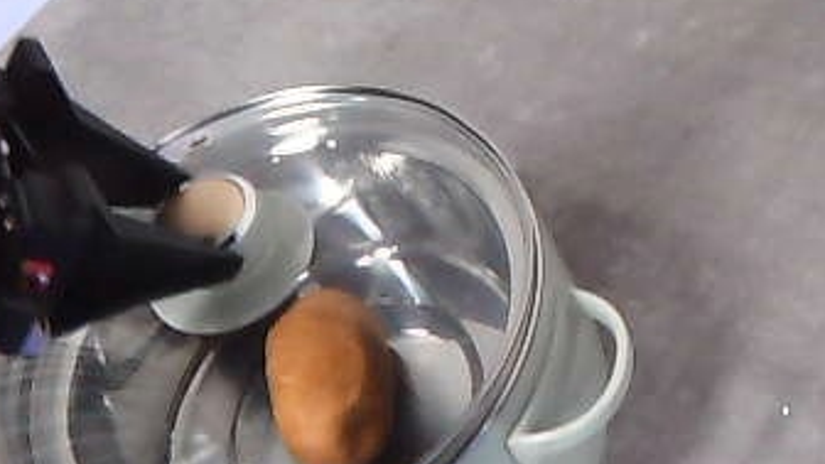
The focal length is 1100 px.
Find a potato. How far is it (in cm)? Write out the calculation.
Location: (327, 357)
Endpoints: (268, 382), (394, 382)
Apparent size = 394 − 268 = 126 px
Physical size ≈ 5.5 cm
Depth = focal length × physical size / apparent size = 1100 × 5.5 / 126 = 48.0 cm
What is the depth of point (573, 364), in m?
0.45
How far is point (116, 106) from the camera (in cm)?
80.2
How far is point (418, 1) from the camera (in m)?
0.78
